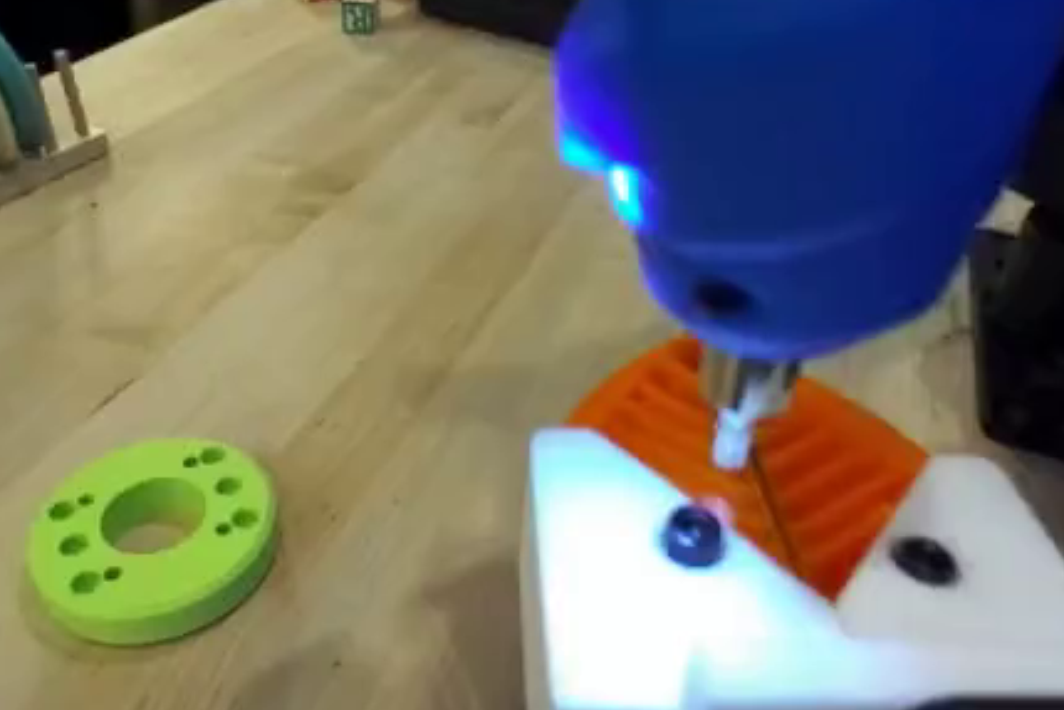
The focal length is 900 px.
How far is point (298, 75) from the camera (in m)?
0.760
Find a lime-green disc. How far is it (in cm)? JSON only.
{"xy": [134, 585], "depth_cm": 31.4}
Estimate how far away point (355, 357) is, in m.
0.453
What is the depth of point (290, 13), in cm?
88.9
